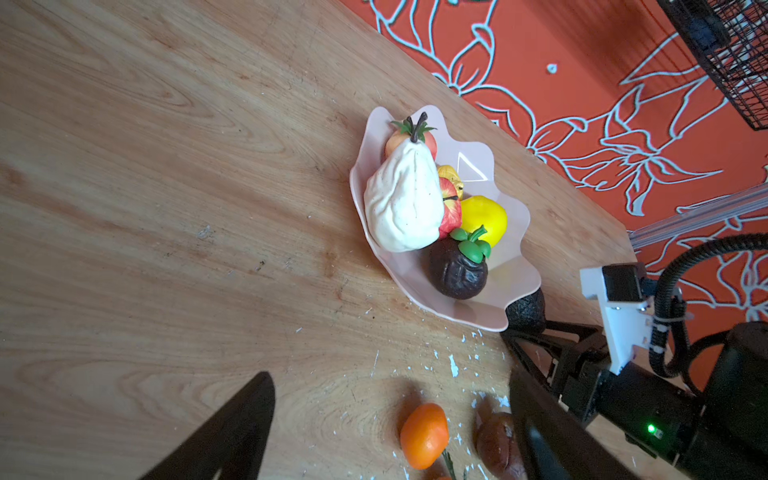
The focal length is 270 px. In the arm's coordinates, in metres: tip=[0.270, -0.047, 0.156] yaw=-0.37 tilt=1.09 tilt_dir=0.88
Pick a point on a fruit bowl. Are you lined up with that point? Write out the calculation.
Fruit bowl: pixel (513, 275)
Spot straight below the gripper: (290, 393)
Offset right in the image: about 0.223 m
Offset up in the image: about 0.114 m
Image right, in the arm's axes = (cos(yaw), sin(yaw)) = (cos(-0.37), sin(-0.37)) = (0.932, -0.362)
Image up, in the arm's axes = (-sin(yaw), cos(yaw)) = (0.362, 0.932)
Move = offset right * image right + offset up * image up = 0.223 * (0.932, -0.362) + 0.114 * (0.362, 0.932) = (0.249, 0.026) m
Target = tip + move = (0.270, -0.047) + (0.249, 0.026) = (0.519, -0.021) m
Length of the move = sqrt(0.249^2 + 0.026^2) = 0.250 m
Lined up (within 0.02 m)? 0.250 >= 0.02, so no
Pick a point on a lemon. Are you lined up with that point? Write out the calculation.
Lemon: pixel (481, 211)
Spot straight below the gripper: (290, 393)
Offset right in the image: about 0.164 m
Offset up in the image: about 0.169 m
Image right, in the arm's axes = (cos(yaw), sin(yaw)) = (cos(-0.37), sin(-0.37)) = (0.932, -0.362)
Image up, in the arm's axes = (-sin(yaw), cos(yaw)) = (0.362, 0.932)
Move = offset right * image right + offset up * image up = 0.164 * (0.932, -0.362) + 0.169 * (0.362, 0.932) = (0.214, 0.098) m
Target = tip + move = (0.270, -0.047) + (0.214, 0.098) = (0.484, 0.051) m
Length of the move = sqrt(0.214^2 + 0.098^2) = 0.235 m
Lined up (within 0.02 m)? 0.235 >= 0.02, so no
